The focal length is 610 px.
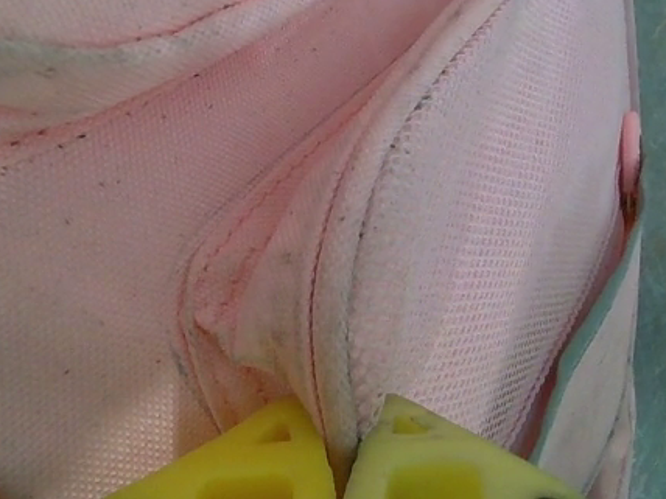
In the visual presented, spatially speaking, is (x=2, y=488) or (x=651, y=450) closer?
(x=2, y=488)

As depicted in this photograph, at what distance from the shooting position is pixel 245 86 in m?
0.112

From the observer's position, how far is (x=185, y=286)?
0.101 meters

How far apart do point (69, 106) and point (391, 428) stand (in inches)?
2.48

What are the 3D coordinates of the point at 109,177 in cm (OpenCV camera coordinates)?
(-3.5, -1.1, 9.6)

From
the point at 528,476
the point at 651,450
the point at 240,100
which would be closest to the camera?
the point at 528,476

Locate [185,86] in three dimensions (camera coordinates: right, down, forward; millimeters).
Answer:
(-26, -29, 105)

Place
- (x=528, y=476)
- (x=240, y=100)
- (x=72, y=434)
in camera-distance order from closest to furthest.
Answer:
(x=528, y=476) → (x=72, y=434) → (x=240, y=100)

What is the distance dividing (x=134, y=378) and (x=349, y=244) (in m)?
0.040

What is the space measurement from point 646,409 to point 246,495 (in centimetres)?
41.3

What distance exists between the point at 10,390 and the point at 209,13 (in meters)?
0.062

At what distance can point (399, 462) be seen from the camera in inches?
2.89

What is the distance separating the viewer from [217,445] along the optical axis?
0.079m

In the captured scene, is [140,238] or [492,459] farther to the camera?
[140,238]

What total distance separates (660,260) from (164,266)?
44.6 centimetres

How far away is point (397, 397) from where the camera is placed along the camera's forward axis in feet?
0.296

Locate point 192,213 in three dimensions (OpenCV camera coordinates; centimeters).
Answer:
(-2.4, -0.6, 10.3)

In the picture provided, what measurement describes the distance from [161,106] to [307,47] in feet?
0.117

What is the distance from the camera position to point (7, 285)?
0.280 ft

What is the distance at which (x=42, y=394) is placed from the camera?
0.088 metres

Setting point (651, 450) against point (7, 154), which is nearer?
point (7, 154)

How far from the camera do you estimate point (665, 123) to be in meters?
0.487

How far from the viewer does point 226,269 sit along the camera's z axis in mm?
101
